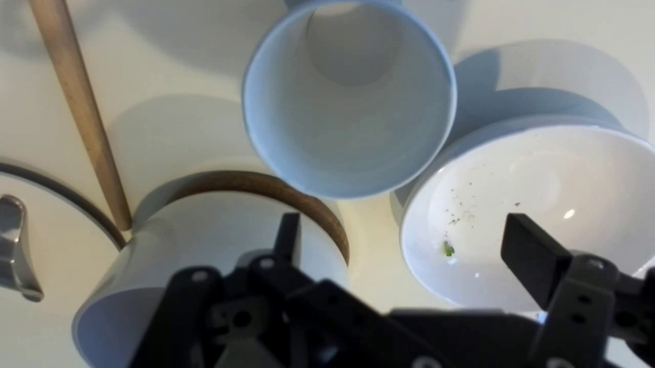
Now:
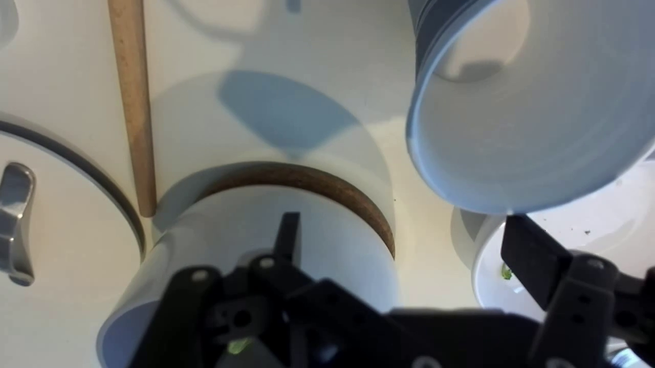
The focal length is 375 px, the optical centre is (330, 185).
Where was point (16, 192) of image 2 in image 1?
[10, 220]
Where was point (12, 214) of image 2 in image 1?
[9, 239]
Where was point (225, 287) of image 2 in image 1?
on the gripper
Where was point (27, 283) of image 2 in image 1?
[38, 299]
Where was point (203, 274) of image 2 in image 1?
on the gripper
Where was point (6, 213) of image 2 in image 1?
[5, 239]
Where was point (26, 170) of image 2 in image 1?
[17, 201]
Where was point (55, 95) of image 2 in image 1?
[29, 135]
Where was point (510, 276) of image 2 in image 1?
[452, 252]
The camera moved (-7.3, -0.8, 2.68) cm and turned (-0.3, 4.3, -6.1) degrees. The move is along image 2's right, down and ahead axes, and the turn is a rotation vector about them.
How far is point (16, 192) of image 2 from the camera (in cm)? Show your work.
Match in image 1: (10, 220)
Lens distortion: small
Without the rotation = (10, 220) rotated by (0.3, -4.3, 6.1) degrees = (-44, 182)
Parallax in x = -44 − 16 = -60 px
Pixels from centre = -44 − 330 = -374 px
Depth = (focal length × move right − pixels from centre × move ahead) ÷ parallax = (375 × (-7.3) − (-374) × 2.68) ÷ (-60) = (-2737.5 − (-1002.32)) ÷ (-60) = -1735.18 ÷ (-60) = 28.9 cm
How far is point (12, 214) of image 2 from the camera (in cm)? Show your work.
Match in image 1: (9, 239)
Lens distortion: small
Without the rotation = (9, 239) rotated by (0.3, -4.3, 6.1) degrees = (-47, 202)
Parallax in x = -47 − 12 = -59 px
Pixels from centre = -47 − 330 = -377 px
Depth = (focal length × move right − pixels from centre × move ahead) ÷ parallax = (375 × (-7.3) − (-377) × 2.68) ÷ (-59) = (-2737.5 − (-1010.36)) ÷ (-59) = -1727.14 ÷ (-59) = 29.3 cm
